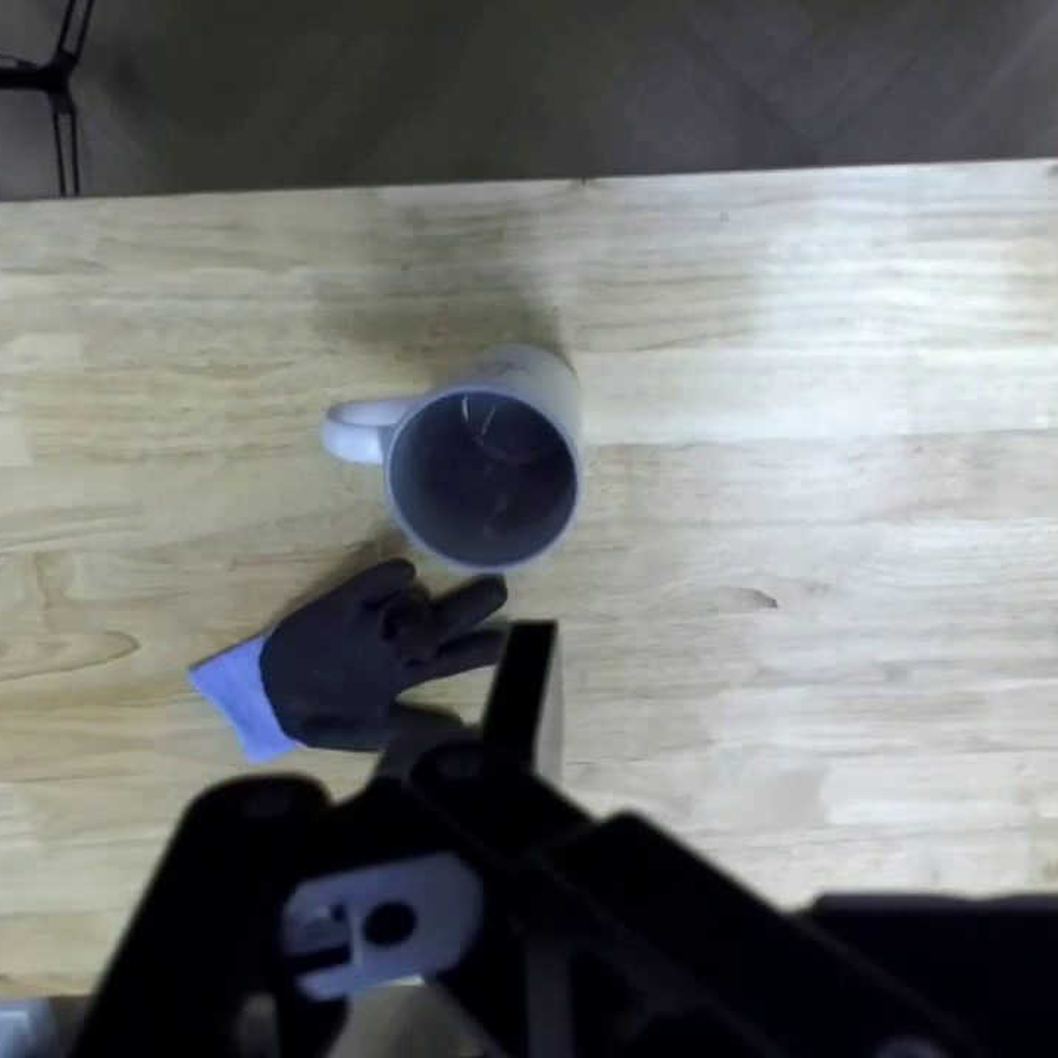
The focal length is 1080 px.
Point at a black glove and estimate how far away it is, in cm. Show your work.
Location: (384, 637)
Edges: (265, 688), (472, 630)
Span in pixels = √((472 - 265)² + (688 - 630)²) = 215 px
Physical span ≈ 12.5 cm
Distance from the camera = focal length · physical span / span in pixels = 1080 · 12.5 / 215 = 62.8 cm
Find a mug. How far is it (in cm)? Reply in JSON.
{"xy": [468, 443], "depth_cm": 56.4}
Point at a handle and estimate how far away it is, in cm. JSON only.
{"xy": [357, 423], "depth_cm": 47.5}
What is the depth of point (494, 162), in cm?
117.8
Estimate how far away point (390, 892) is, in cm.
11.3
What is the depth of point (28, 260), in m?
0.547
